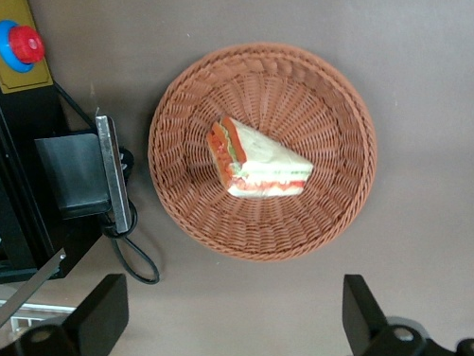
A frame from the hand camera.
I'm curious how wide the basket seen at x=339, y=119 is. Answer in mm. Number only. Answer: 292
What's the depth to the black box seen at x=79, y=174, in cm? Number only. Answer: 47.9
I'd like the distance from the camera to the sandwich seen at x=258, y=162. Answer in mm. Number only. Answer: 405
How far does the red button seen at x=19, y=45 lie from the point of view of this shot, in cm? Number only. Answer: 41.3
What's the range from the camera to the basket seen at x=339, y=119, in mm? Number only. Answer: 491
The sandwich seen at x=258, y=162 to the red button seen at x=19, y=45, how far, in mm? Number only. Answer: 302
